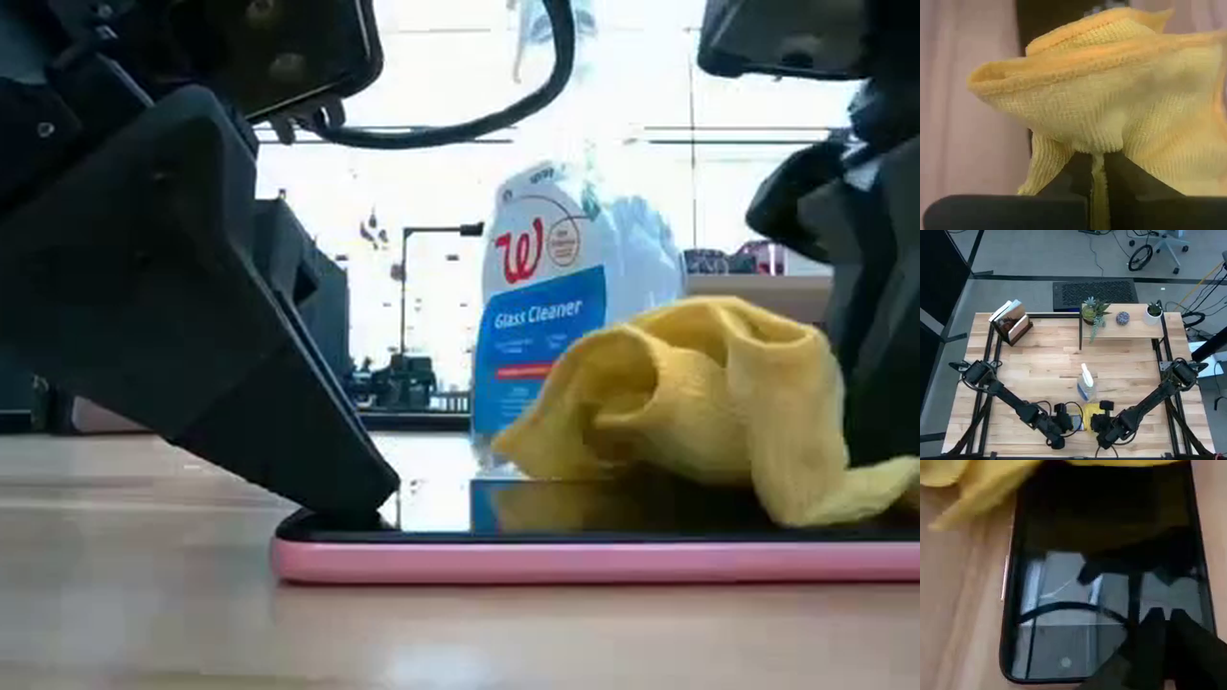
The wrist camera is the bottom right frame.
Looking at this photo, what's the depth of the spot at pixel [996, 677], in centimetres? Reply in plain English.
The spot at pixel [996, 677] is at a depth of 10.0cm.
Checking: how far is the dark phone near [1104, 567] from my camera right now, in centimetres? Reply in plain English.
Seen from the camera, the dark phone near [1104, 567] lies at a depth of 10.7cm.
Between the spot at pixel [1032, 524] and the dark phone near [1104, 567], how far is it, in centimetres? Reply in plain English.
The distance separating the dark phone near [1104, 567] and the spot at pixel [1032, 524] is roughly 2.9cm.
the camera and the spot at pixel [1114, 642] more than 16cm apart?
No.
